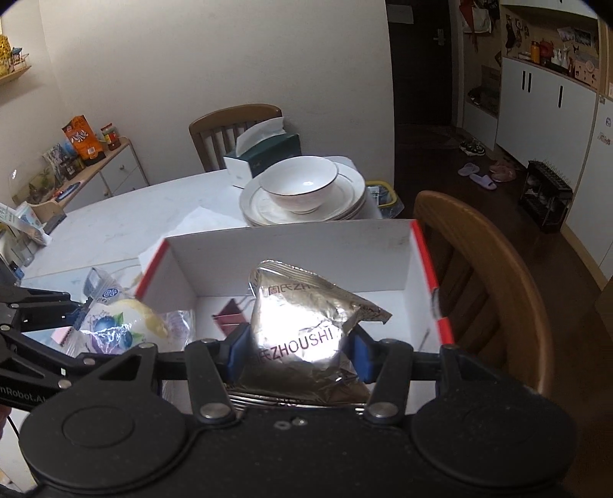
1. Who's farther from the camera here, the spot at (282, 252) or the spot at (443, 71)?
the spot at (443, 71)
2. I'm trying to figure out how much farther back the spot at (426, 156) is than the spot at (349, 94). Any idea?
roughly 1.021m
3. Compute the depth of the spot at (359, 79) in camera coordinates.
roughly 1.031m
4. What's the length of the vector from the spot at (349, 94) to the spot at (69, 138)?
roughly 1.336m
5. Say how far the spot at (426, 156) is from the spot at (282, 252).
roughly 2.260m
